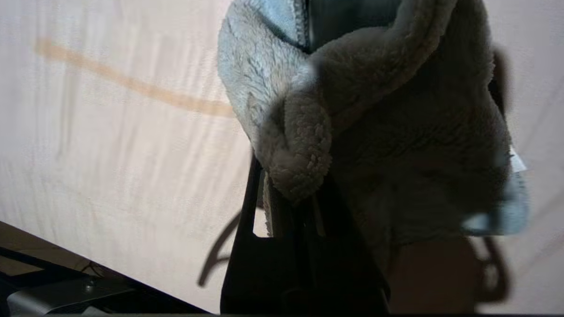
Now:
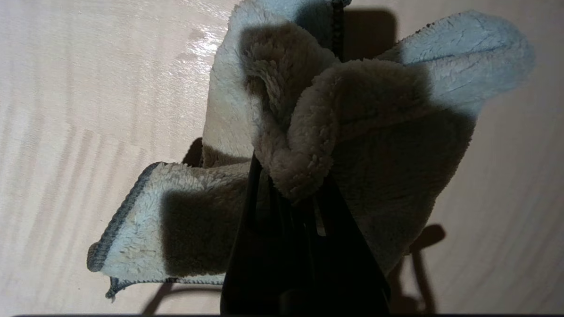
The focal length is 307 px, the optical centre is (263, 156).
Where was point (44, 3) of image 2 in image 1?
out of view
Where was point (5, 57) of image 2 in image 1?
[203, 11]
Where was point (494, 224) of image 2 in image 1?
out of view
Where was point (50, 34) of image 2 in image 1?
out of view
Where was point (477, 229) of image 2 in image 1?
out of view
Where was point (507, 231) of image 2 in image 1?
out of view
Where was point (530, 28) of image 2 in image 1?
out of view
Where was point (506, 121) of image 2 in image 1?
out of view
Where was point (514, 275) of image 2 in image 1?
out of view
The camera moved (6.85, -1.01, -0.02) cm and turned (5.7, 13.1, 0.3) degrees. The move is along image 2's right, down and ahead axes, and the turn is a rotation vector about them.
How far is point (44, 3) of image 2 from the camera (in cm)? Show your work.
Match in image 1: out of view, so can't triangulate
Depth by eye ≈ 15.9 cm
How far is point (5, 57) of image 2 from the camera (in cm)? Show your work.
Match in image 1: (203, 11)
Lens distortion: small
With the camera's turn undone = (203, 11) rotated by (-5.7, -13.1, -0.3) degrees = (129, 38)
Disparity in x = 129 - 5 = 124 px
Pixels from centre = 129 - 263 = -134 px
Depth = (focal length * move right - pixels from centre * move ahead) / disparity = (307 * 6.85 - (-134) * (-0.02)) / 124 = (2102.95 - 2.68) / 124 = 2100.27 / 124 = 16.9 cm
